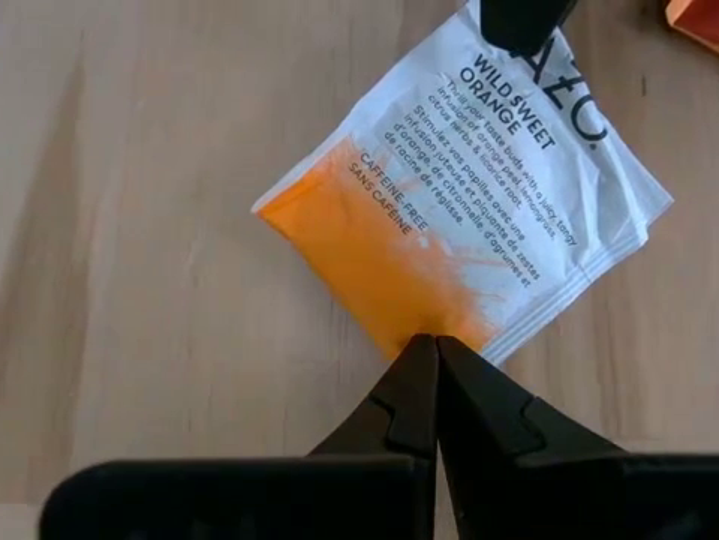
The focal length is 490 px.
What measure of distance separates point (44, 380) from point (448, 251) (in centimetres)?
9.7

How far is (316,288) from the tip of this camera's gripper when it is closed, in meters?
0.03

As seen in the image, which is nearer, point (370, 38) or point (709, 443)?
point (709, 443)

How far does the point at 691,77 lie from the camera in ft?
0.35

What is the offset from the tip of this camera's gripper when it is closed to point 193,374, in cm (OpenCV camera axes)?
(-5.5, 0.4, 0.4)

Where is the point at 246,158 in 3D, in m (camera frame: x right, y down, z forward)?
(-0.027, -0.026, 0.118)

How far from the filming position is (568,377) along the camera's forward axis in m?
0.10

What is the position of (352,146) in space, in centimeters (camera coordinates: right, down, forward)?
(-0.1, -2.6, 10.4)

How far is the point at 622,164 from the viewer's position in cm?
9.7

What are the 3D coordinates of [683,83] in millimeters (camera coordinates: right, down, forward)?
(73, -42, 105)

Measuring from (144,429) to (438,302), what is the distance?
0.07 m

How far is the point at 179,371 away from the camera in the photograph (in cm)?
11.4

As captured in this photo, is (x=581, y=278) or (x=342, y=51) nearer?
(x=581, y=278)

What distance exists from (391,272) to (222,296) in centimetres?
3.9

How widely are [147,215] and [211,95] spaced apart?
0.03 meters

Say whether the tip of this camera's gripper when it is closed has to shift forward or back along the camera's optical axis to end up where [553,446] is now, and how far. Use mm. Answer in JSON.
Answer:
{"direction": "back", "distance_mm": 49}

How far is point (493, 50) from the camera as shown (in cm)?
9.9

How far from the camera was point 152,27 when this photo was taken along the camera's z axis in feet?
0.41

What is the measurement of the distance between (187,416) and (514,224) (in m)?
0.08

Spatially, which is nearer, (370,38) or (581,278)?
(581,278)

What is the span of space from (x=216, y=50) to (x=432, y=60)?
56 mm

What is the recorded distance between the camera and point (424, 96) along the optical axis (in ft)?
0.33

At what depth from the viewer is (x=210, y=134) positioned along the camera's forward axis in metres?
0.12

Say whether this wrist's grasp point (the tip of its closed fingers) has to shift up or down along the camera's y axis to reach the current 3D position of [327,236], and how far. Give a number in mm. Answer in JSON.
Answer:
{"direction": "up", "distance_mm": 26}

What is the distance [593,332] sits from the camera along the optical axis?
0.10 metres
